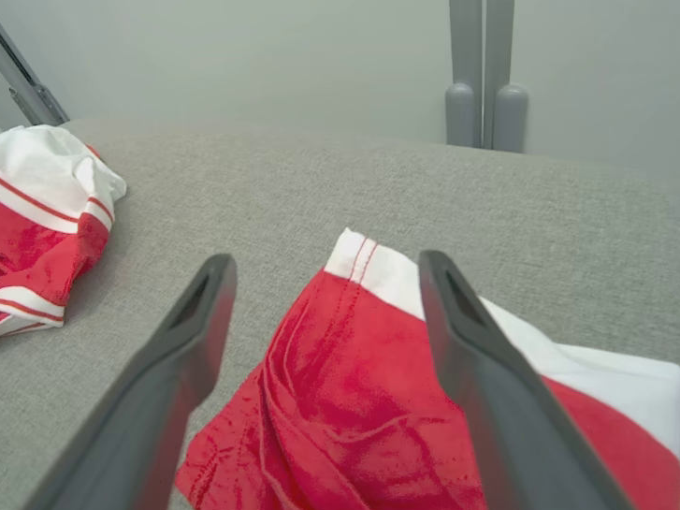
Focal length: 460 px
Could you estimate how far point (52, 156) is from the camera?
In camera coordinates, point (52, 156) has a depth of 330 millimetres.
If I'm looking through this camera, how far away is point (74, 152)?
Point (74, 152) is at a depth of 360 millimetres.
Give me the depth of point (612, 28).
The camera sees point (612, 28) at a depth of 503 millimetres.
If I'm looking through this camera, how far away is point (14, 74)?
Measured from the camera, point (14, 74) is 1021 millimetres away.
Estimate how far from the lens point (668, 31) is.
Point (668, 31) has a depth from the camera of 483 millimetres.
